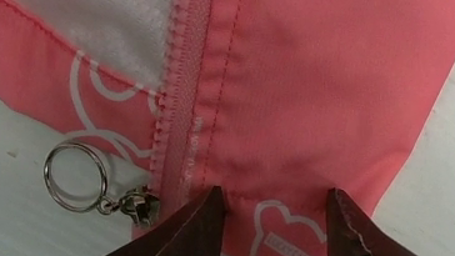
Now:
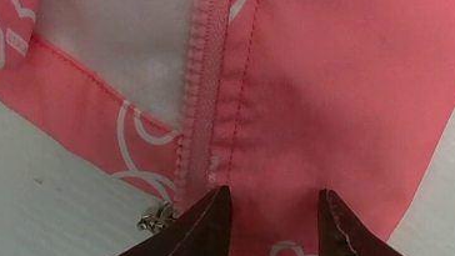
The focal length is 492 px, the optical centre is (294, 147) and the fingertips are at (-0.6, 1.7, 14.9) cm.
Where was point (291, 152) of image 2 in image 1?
[283, 111]
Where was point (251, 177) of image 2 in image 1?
[237, 140]
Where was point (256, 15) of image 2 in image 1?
out of view
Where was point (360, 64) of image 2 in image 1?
[360, 18]
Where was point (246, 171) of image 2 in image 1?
[231, 133]
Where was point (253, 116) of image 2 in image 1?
[241, 72]
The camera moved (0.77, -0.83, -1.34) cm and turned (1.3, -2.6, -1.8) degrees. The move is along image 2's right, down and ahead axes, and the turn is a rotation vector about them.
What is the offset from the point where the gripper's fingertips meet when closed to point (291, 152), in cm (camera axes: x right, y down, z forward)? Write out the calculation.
Match in image 1: (283, 111)
Lens distortion: small
With the camera's turn undone = (283, 111) rotated by (-1.3, 2.6, 1.8) degrees = (306, 122)
Disparity in y = 122 - 152 = -30 px
Pixels from centre = 122 - 147 = -25 px
Depth = (focal length * move down - pixels from centre * move ahead) / disparity = (492 * (-0.83) - (-25) * (-1.34)) / (-30) = (-408.36 - 33.5) / (-30) = -441.86 / (-30) = 14.7 cm
Right of the camera = (x - centre x) * depth / focal length = (291 - 294) * 14.7 / 492 = -0.1 cm
Down from the camera = (y - centre y) * depth / focal length = (152 - 147) * 14.7 / 492 = 0.1 cm
From the fingertips = (right, down, depth) - fingertips = (-0.1, 0.1, 14.7) - (-0.6, 1.7, 14.9) = (0.5, -1.6, -0.2) cm
Is that point where the fingertips would close? maybe
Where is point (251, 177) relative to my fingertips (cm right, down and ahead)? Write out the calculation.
Match in image 1: (237, 140)
Lens distortion: small
With the camera's turn undone = (237, 140) rotated by (-1.3, 2.6, 1.8) degrees = (260, 150)
Disparity in y = 150 - 177 = -27 px
Pixels from centre = 150 - 147 = 3 px
Depth = (focal length * move down - pixels from centre * move ahead) / disparity = (492 * (-0.83) - 3 * (-1.34)) / (-27) = (-408.36 - (-4.02)) / (-27) = -404.34 / (-27) = 15.0 cm
Right of the camera = (x - centre x) * depth / focal length = (251 - 294) * 15.0 / 492 = -1.3 cm
Down from the camera = (y - centre y) * depth / focal length = (177 - 147) * 15.0 / 492 = 0.9 cm
From the fingertips = (right, down, depth) - fingertips = (-1.3, 0.9, 15.0) - (-0.6, 1.7, 14.9) = (-0.7, -0.8, 0.1) cm
Is that point where the fingertips would close? maybe
